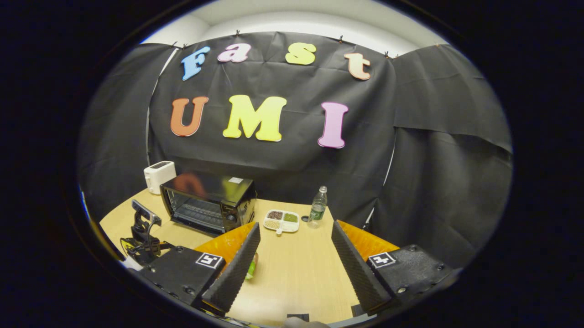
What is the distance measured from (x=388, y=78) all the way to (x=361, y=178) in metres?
0.835

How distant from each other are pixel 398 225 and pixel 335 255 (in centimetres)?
49.7

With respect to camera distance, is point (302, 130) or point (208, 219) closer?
point (208, 219)

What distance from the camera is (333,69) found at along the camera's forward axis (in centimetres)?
67.7

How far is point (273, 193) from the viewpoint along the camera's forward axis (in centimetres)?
85.5

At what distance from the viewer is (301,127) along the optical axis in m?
0.774

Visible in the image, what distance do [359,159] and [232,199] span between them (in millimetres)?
722

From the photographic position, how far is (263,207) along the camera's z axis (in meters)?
0.704

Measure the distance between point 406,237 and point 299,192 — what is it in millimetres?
714

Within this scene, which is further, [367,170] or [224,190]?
[367,170]

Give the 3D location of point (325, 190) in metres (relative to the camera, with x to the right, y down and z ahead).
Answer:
(0.126, 0.103, 0.559)

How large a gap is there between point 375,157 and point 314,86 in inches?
23.80

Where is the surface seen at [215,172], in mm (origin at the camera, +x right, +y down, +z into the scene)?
(-473, 42, 810)

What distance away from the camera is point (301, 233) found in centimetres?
53.6

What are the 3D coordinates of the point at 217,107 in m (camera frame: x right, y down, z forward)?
(-0.439, -0.394, 0.712)

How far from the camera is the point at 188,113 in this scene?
70.7cm

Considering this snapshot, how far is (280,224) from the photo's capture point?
571 mm

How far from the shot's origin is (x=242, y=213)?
1.437ft

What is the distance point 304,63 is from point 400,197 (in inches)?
41.81

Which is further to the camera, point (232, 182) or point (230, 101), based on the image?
point (230, 101)

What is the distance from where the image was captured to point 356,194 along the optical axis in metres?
0.862
